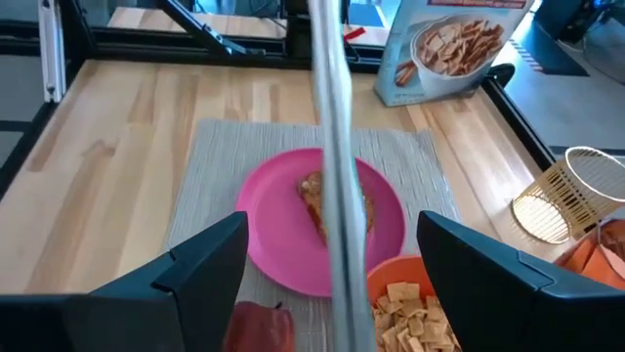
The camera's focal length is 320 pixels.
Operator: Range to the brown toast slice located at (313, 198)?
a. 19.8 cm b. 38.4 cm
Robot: b
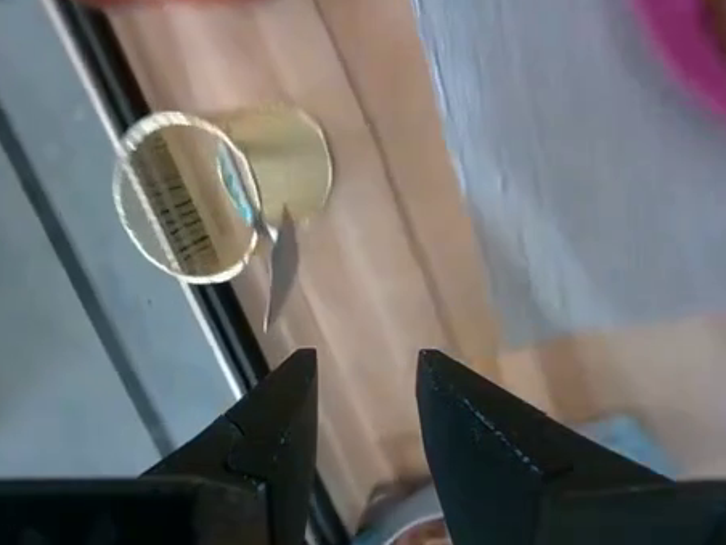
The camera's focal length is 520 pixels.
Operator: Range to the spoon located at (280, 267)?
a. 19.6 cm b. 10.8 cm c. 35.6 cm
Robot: c
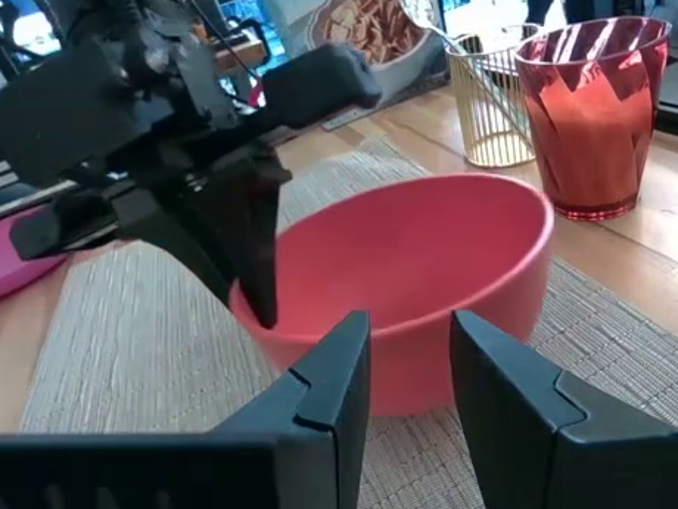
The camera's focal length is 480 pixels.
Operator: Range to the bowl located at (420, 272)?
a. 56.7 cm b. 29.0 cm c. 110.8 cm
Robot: b
